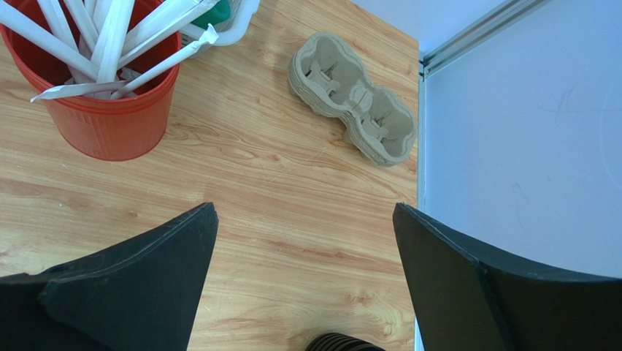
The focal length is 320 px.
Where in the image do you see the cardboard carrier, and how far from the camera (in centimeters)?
(354, 95), 43.2 centimeters

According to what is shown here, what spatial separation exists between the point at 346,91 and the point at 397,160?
4.76 inches

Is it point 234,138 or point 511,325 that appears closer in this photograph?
point 511,325

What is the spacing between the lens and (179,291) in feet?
0.35

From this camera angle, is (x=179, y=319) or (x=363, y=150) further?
(x=363, y=150)

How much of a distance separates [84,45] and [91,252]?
19.3cm

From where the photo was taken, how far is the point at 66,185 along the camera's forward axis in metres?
0.31

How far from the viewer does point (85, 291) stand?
0.205ft

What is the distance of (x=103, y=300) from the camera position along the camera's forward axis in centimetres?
6.8

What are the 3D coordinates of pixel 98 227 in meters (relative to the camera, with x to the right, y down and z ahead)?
(-0.210, 0.054, 0.315)

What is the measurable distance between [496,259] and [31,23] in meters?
0.28

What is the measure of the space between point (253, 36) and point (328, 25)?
0.477ft

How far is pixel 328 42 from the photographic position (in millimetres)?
437

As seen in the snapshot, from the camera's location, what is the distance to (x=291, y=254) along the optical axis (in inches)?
16.00

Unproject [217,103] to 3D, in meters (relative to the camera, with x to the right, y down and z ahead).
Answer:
(-0.115, -0.090, 0.405)

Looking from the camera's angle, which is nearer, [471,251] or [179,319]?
[471,251]

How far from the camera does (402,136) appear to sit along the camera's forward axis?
0.47 metres

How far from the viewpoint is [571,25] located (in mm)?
450
